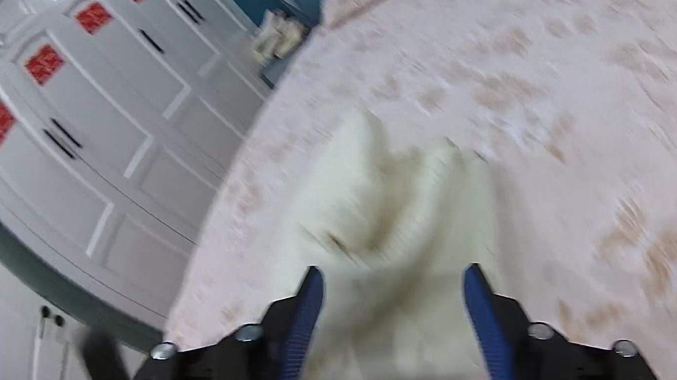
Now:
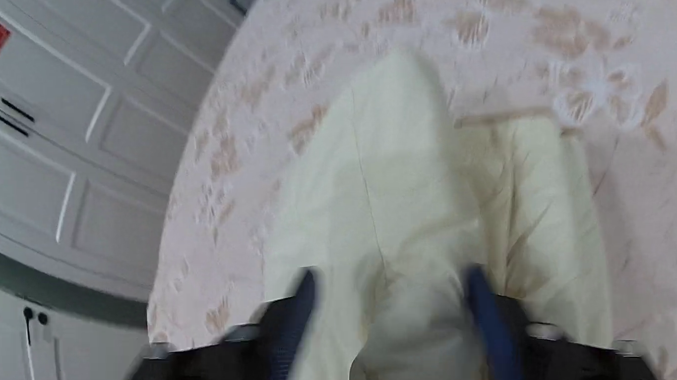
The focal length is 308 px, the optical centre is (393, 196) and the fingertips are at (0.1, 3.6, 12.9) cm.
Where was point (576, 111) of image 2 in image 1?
[497, 148]
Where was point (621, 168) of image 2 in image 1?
[526, 182]
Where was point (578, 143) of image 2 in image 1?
[485, 164]
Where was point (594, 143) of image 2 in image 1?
[506, 167]
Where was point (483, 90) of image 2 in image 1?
[428, 140]
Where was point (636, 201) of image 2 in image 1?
[537, 202]
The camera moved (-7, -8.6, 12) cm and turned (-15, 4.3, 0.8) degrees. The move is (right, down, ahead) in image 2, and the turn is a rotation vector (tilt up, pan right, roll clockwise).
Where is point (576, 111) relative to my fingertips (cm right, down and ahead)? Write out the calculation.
Same point in image 1: (497, 148)
Lens distortion: too large to triangulate
Depth by eye: about 25.6 cm
Right of the camera: about 18.0 cm
Down from the camera: about -8.4 cm
Offset = (right, down, depth) - fingertips = (18.0, -8.4, 25.6) - (0.1, 3.6, 12.9) = (17.9, -12.0, 12.7) cm
Between the fingers? no
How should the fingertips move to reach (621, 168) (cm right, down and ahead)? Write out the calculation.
Same point in image 1: (526, 182)
Lens distortion: too large to triangulate
Depth by eye: about 21.8 cm
Right of the camera: about 20.3 cm
Down from the camera: about -2.5 cm
Offset = (right, down, depth) - fingertips = (20.3, -2.5, 21.8) - (0.1, 3.6, 12.9) = (20.2, -6.1, 8.9) cm
Between the fingers? no
